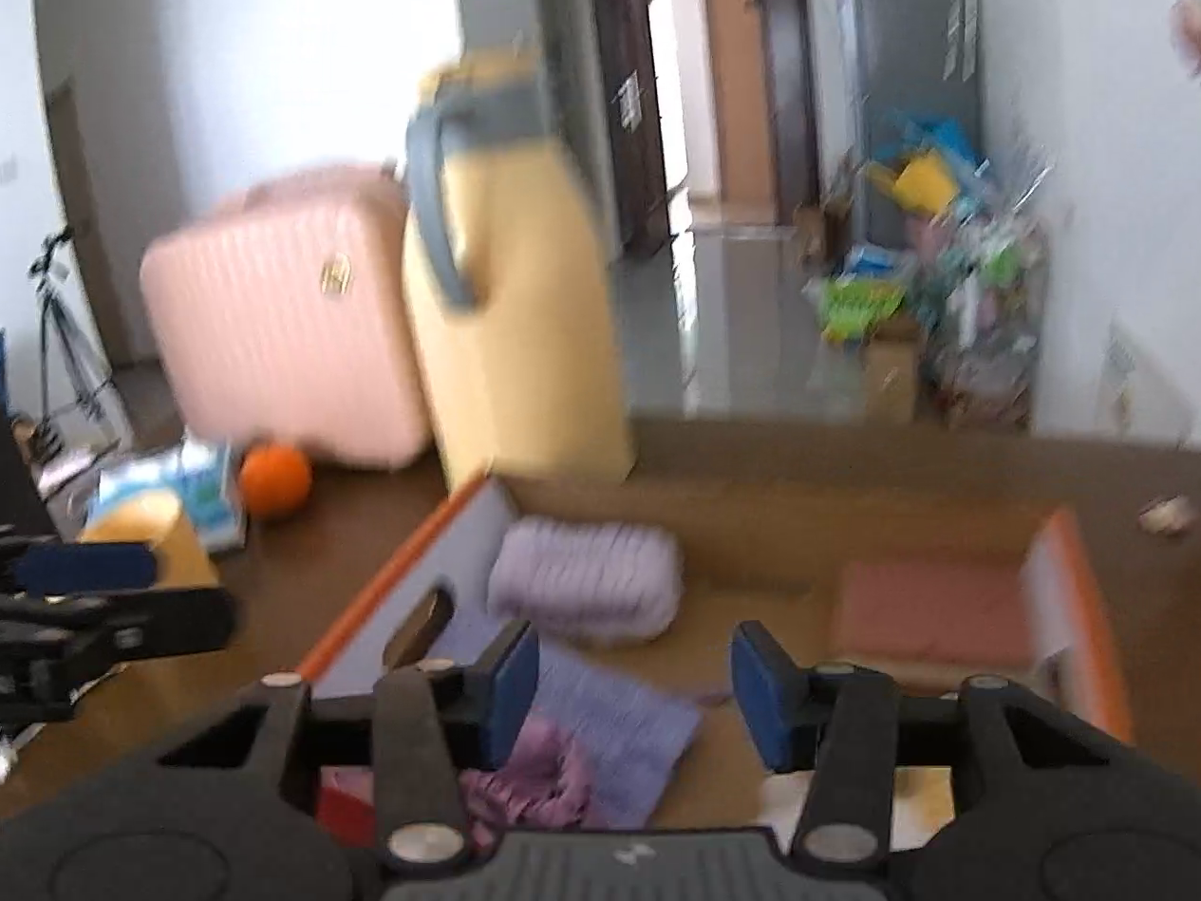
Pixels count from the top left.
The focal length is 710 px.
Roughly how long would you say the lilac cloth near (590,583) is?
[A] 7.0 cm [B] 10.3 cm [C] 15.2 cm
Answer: [B]
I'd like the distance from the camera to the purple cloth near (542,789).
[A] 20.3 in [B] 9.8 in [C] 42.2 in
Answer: [B]
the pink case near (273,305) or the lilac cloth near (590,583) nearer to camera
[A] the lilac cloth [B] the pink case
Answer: [A]
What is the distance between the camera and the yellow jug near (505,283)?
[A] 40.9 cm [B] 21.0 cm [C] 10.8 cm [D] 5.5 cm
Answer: [A]
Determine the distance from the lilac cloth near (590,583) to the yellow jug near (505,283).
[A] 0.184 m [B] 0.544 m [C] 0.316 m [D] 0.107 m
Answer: [A]
